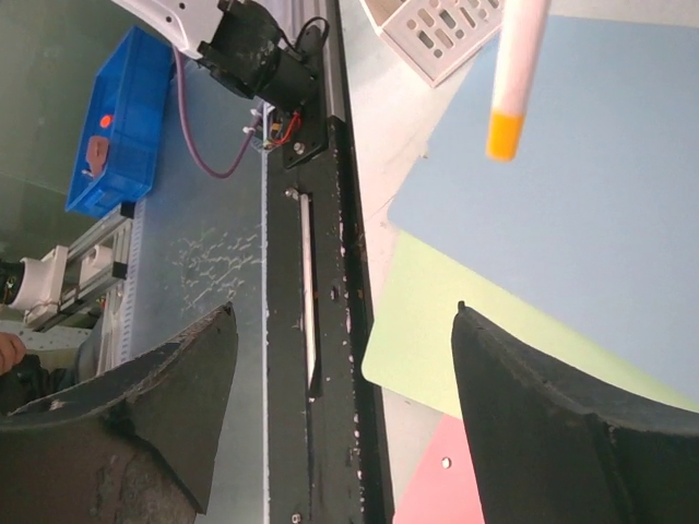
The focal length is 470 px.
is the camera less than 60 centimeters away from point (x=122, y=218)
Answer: no
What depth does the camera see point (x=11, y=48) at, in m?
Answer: 1.311 meters
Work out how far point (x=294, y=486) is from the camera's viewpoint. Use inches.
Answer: 17.4 inches
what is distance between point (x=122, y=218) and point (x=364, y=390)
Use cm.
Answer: 64.9 centimeters
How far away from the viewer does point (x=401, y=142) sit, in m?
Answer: 0.471 meters
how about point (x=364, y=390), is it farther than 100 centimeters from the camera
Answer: no
